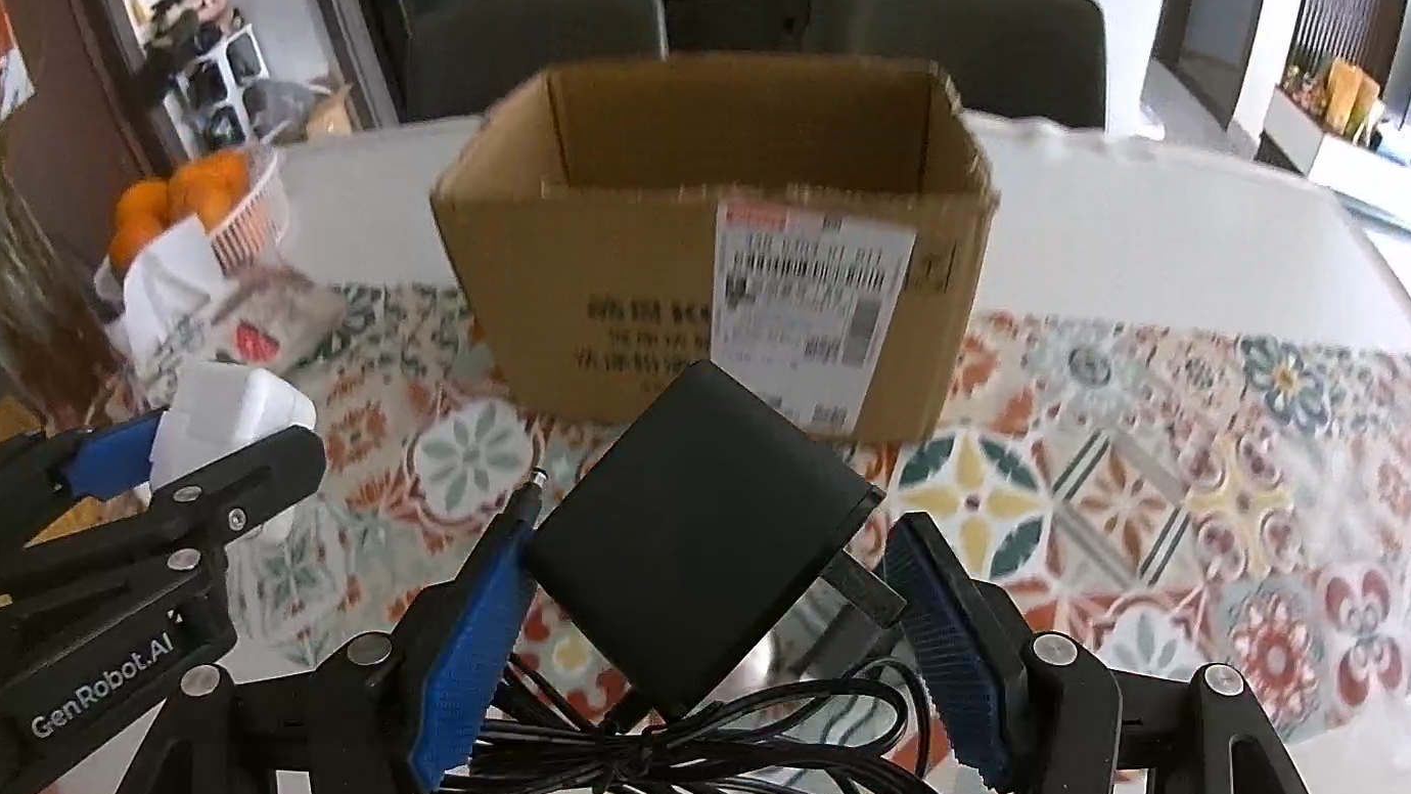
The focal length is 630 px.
If the robot picked up the open brown cardboard box located at 722,280 and carried it over to the black square power adapter, would it move up or down in the image?
a. up
b. down
b. down
Is the black square power adapter too wide for a parallel gripper with a 11 centimeters stroke?
a. No
b. Yes
a. No
Imagine the robot picked up the open brown cardboard box located at 722,280 and placed it at the black square power adapter. Would it have moved the object closer to the camera or farther from the camera?
a. farther
b. closer
b. closer
